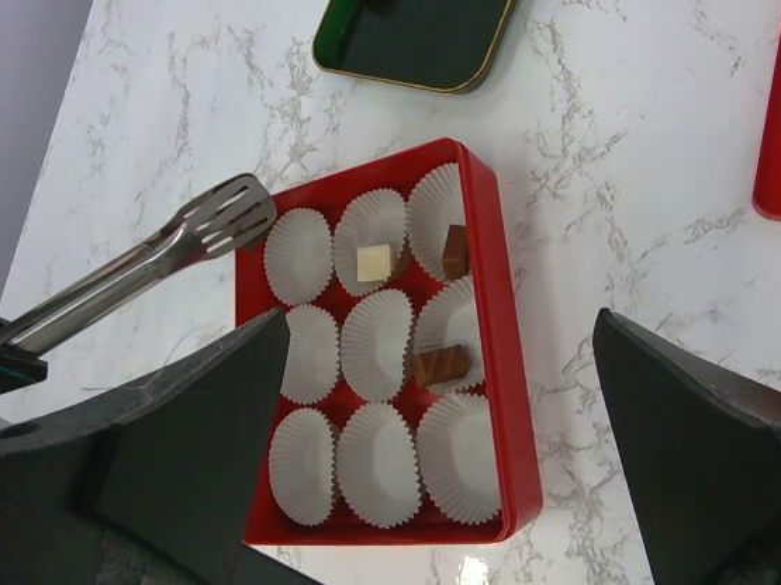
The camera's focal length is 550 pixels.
Is the gripper currently to the right of the cream cube near [377, 258], so that it must move left?
yep

State the distance between the gripper fingertips and the red box near [327, 194]. Measure in centimeters. A rough figure will do.
30

After a 10 cm push forward along its pointing axis, is the end effector still shy of the cream cube near [377, 258]?
yep

